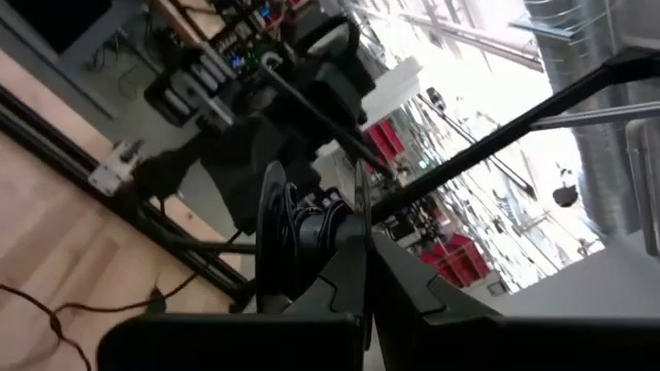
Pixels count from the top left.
| depth to the spot at pixel column 639, row 21 | 2.2 m |
| depth to the spot at pixel column 633, row 165 | 2.4 m |
| depth to the spot at pixel column 596, row 204 | 3.2 m |
